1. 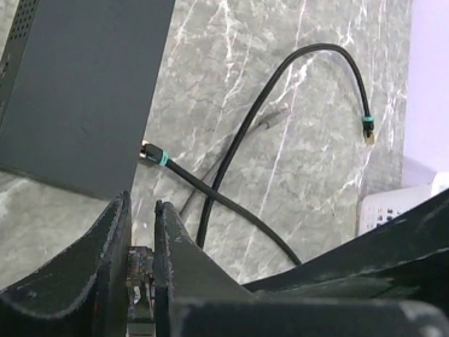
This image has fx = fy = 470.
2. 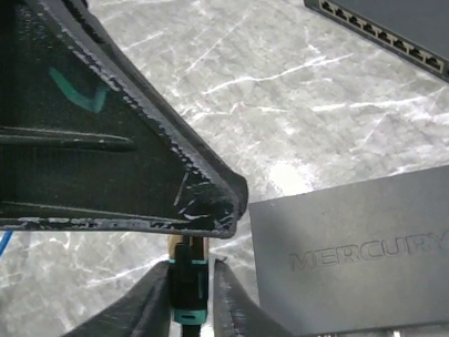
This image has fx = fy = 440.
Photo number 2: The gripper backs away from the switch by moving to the left.
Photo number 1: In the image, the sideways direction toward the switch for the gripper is left.
